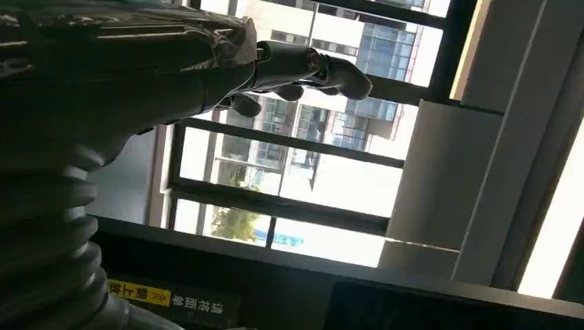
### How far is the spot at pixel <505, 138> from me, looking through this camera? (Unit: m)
1.67 m

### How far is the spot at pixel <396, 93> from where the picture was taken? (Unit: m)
1.93 m

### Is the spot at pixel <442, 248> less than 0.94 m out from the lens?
No

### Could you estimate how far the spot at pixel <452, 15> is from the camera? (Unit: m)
1.83 m

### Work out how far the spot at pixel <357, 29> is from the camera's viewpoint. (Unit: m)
1.91 m

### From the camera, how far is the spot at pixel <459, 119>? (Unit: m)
1.77 m

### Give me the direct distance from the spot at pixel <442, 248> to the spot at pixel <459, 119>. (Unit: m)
0.81 m

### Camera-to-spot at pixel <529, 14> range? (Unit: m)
1.69 m

